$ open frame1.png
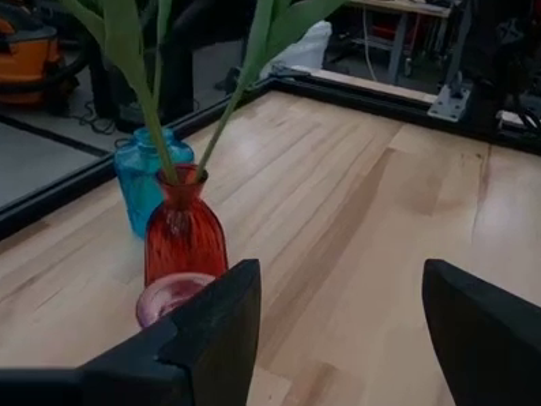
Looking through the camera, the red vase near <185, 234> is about 32.6 cm away.
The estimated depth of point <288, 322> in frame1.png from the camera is 35.0 cm.
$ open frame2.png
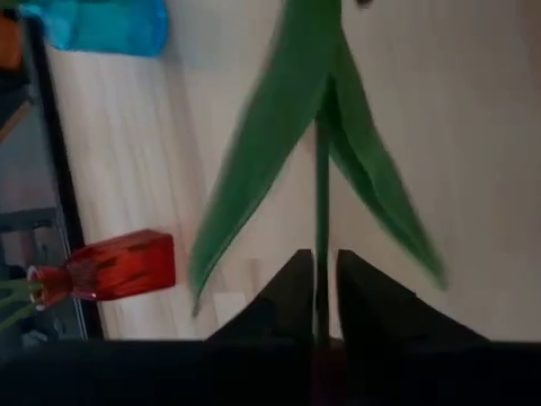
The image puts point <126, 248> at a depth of 33.4 cm.
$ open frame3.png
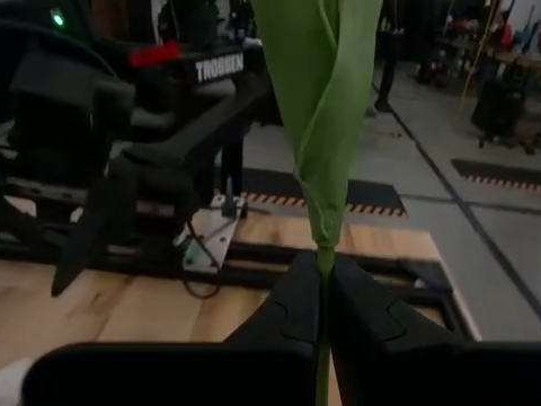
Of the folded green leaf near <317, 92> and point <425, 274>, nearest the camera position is the folded green leaf near <317, 92>.
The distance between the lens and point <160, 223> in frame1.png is 33.1 cm.
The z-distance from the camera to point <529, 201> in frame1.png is 53.6 cm.
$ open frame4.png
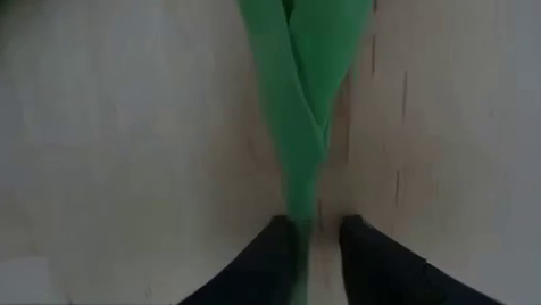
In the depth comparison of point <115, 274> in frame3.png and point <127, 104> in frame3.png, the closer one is point <127, 104> in frame3.png.
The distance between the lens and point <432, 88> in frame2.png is 18.3 cm.
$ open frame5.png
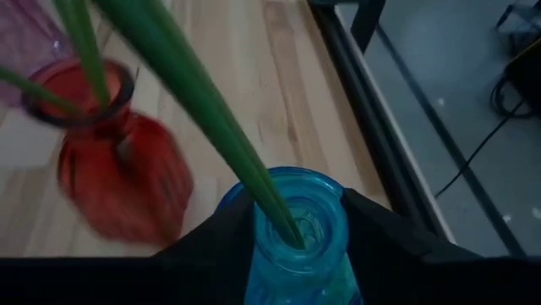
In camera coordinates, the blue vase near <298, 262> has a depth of 9.6 cm.
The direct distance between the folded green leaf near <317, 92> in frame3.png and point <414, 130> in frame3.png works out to 422.4 cm.
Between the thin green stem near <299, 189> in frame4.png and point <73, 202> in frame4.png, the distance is 6.1 cm.
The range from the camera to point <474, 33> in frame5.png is 210.3 cm.
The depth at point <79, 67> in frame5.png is 9.7 cm.
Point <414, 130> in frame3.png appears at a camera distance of 393.0 cm.
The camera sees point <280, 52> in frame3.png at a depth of 8.5 cm.
